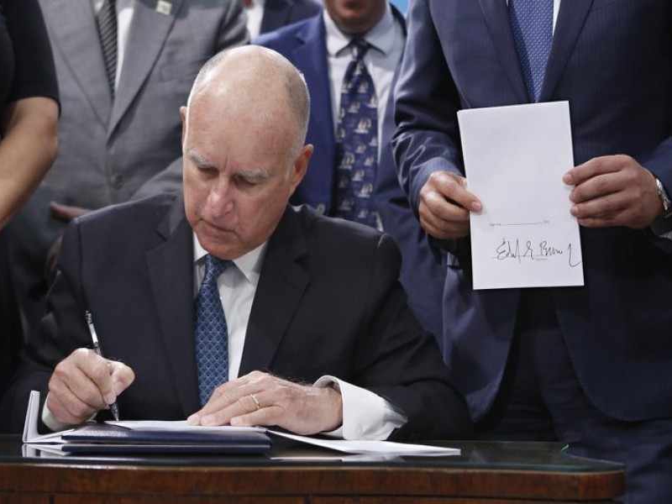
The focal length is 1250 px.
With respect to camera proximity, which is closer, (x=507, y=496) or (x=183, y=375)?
(x=507, y=496)

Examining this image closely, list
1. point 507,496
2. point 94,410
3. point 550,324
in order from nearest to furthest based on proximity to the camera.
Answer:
point 507,496, point 94,410, point 550,324

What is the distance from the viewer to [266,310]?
255cm

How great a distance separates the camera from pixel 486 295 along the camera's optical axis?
270 cm

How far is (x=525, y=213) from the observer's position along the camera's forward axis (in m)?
2.55

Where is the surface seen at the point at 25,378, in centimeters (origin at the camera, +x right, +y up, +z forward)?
(-62, -25, 250)

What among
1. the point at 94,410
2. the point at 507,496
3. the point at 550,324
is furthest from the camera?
the point at 550,324

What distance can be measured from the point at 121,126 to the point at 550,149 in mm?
1464

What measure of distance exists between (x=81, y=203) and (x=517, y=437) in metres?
1.51

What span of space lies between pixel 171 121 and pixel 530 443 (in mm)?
1761

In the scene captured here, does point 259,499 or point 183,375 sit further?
point 183,375

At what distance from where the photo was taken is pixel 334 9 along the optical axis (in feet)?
12.8

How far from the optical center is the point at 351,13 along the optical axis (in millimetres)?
3881

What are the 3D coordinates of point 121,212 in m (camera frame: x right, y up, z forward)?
(-0.46, 0.08, 2.69)

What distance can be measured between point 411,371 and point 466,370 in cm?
25

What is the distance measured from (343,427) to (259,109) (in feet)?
2.23

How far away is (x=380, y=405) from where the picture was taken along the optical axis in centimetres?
230

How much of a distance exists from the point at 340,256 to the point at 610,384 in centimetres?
62

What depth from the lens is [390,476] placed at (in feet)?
5.75

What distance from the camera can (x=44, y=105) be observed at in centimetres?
300

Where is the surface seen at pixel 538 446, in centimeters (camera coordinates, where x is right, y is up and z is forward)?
(34, -33, 210)

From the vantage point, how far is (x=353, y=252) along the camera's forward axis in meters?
2.68
